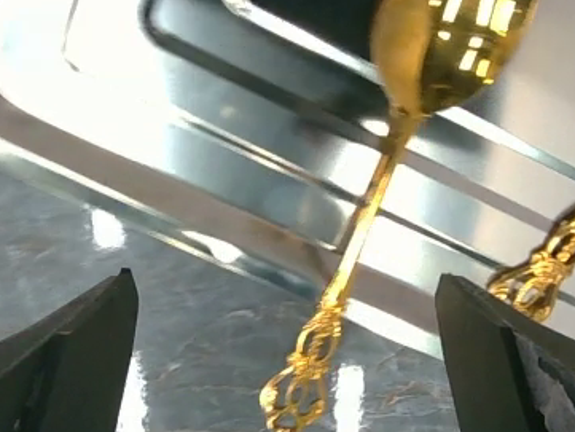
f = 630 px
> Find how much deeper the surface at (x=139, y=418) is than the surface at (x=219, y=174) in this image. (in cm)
6.2 centimeters.
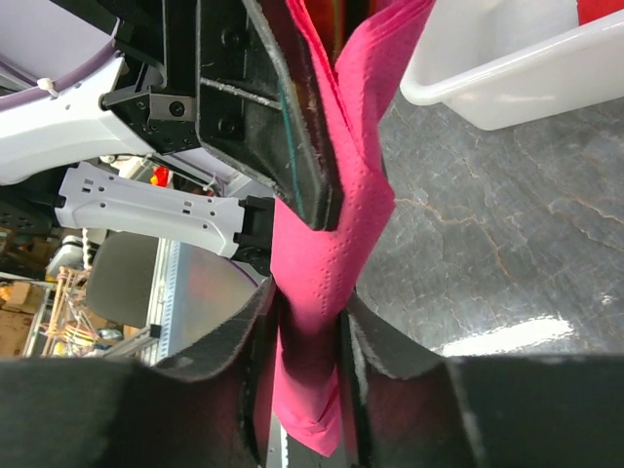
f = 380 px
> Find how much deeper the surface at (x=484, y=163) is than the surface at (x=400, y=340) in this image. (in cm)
34.9 centimeters.
